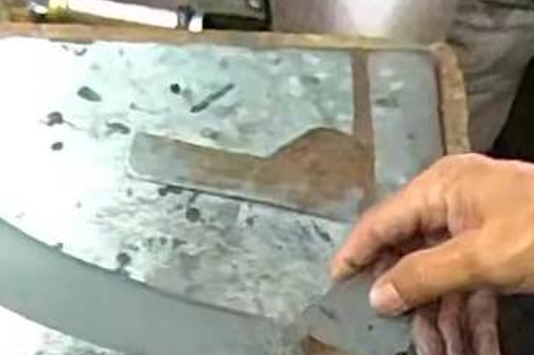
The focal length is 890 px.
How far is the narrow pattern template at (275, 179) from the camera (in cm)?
52.6
